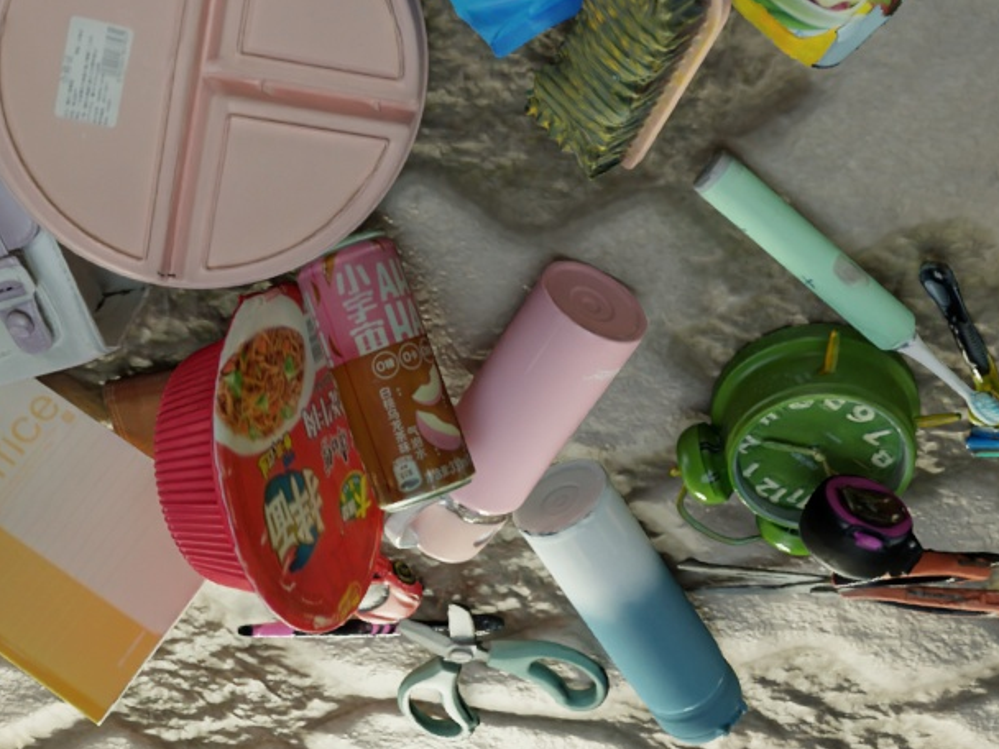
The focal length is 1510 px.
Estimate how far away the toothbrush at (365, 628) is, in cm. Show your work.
Edges: (236, 631), (505, 623)
Real span parallel to the image plane ~ 18.3 cm
Apparent span = sqrt((505 - 236)**2 + (631 - 623)**2) = 269 px
Distance = focal length * real span / apparent span = 1510 * 18.3 / 269 = 102.7 cm
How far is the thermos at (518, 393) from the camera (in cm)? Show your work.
Edges: (611, 275), (429, 557)
Real span parallel to the image plane ~ 19.2 cm
Apparent span = sqrt((611 - 429)**2 + (557 - 275)**2) = 336 px
Distance = focal length * real span / apparent span = 1510 * 19.2 / 336 = 86.3 cm
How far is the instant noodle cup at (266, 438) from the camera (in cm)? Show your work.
Edges: (239, 305), (352, 616)
Real span parallel to the image plane ~ 18.4 cm
Apparent span = sqrt((352 - 239)**2 + (616 - 305)**2) = 331 px
Distance = focal length * real span / apparent span = 1510 * 18.4 / 331 = 83.9 cm
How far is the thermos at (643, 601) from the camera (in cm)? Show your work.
Edges: (543, 476), (726, 734)
Real span parallel to the image plane ~ 20.0 cm
Apparent span = sqrt((726 - 543)**2 + (734 - 476)**2) = 316 px
Distance = focal length * real span / apparent span = 1510 * 20.0 / 316 = 95.6 cm
